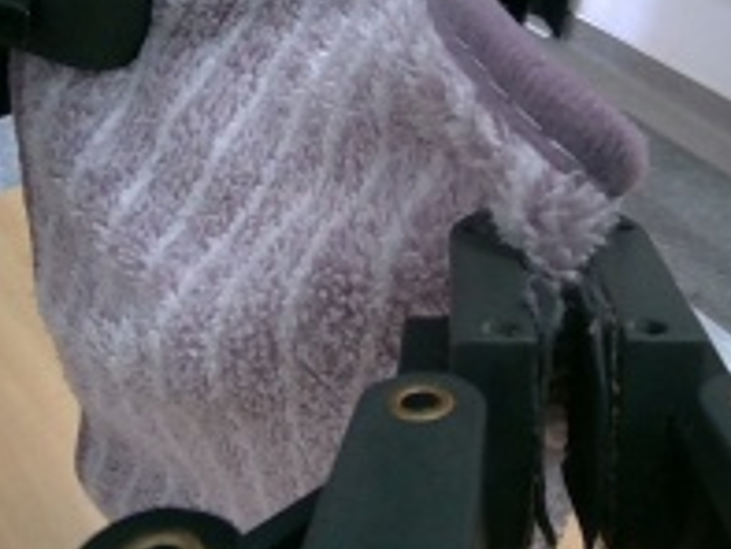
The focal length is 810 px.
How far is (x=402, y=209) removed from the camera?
116 millimetres

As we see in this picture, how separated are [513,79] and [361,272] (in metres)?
0.038

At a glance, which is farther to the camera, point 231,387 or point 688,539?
point 231,387

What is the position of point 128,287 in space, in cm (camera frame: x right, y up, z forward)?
(-4.5, -0.2, 16.2)

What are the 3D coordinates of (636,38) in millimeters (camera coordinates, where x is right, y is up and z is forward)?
(626, 545, 1773)

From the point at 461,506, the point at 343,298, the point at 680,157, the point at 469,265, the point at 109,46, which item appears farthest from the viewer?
the point at 680,157

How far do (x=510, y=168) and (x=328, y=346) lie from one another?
5.1 centimetres

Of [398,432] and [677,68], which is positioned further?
[677,68]

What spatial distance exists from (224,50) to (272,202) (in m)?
0.031

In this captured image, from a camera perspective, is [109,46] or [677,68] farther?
[677,68]

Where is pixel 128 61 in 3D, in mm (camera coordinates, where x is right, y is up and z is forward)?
(-45, 41, 159)

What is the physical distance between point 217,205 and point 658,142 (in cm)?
165.9

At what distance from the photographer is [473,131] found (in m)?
0.103

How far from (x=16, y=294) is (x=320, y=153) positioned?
437 millimetres

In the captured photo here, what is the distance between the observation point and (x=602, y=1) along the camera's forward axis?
1.798 meters

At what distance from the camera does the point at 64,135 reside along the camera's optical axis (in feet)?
0.549

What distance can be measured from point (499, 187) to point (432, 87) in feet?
0.065

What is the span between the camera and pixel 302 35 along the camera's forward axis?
0.142 metres

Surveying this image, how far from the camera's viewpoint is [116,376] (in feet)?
0.554

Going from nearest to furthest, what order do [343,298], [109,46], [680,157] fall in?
[343,298] → [109,46] → [680,157]

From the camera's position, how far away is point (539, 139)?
0.339 feet

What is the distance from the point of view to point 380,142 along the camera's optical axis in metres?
0.119

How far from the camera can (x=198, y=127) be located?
15.4cm
